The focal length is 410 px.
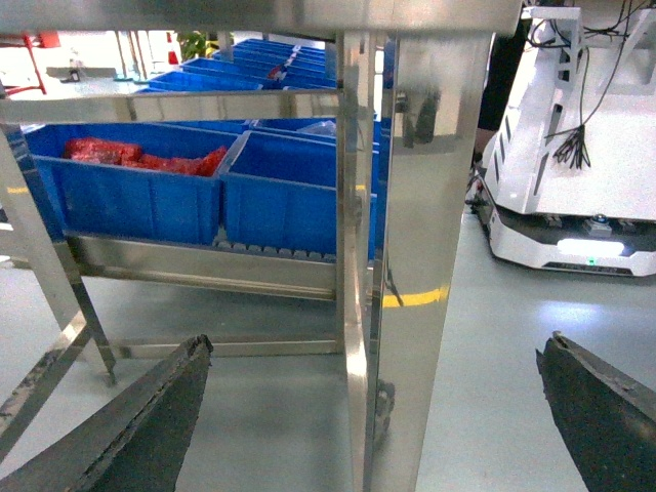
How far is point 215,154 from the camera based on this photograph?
109.8 cm

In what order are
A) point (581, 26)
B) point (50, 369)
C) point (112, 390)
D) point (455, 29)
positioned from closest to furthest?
point (455, 29) → point (50, 369) → point (112, 390) → point (581, 26)

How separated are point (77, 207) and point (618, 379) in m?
1.04

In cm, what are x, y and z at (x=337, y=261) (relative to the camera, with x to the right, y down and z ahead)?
(0.6, 1.3, 84.2)

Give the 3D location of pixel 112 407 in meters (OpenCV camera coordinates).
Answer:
(-0.040, 0.027, 0.074)

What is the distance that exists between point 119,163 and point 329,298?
0.64m

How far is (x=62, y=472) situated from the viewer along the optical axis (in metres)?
0.06

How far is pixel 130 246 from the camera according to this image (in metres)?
0.89

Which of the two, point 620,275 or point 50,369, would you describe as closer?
point 50,369

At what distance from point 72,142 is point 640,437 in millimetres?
1249

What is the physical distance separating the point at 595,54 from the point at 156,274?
1385 millimetres

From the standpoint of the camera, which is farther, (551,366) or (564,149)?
(564,149)

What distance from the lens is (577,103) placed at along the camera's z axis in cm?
129.1

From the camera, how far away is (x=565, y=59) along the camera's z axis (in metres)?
1.26

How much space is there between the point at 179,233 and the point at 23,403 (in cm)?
42.4

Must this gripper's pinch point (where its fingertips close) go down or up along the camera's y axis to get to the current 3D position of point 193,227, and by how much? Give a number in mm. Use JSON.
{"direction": "up", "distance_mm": 88}

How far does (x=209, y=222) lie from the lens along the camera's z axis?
0.92m

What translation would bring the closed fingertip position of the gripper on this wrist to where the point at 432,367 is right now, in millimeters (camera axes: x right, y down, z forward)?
(49, 44, 144)

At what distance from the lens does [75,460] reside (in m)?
0.06

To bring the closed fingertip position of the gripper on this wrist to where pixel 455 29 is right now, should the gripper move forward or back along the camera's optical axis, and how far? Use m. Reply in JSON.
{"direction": "forward", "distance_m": 0.045}

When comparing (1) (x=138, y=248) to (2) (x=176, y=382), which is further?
(1) (x=138, y=248)

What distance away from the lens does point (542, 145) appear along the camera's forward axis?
1.36m

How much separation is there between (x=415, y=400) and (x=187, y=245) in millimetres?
753

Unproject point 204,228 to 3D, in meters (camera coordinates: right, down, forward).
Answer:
(-0.295, -0.063, 0.933)

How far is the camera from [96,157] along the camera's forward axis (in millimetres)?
1038

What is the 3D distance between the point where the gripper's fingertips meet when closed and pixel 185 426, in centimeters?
4.6

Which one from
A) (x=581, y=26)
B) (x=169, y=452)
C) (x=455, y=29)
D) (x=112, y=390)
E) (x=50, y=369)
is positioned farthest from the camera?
(x=581, y=26)
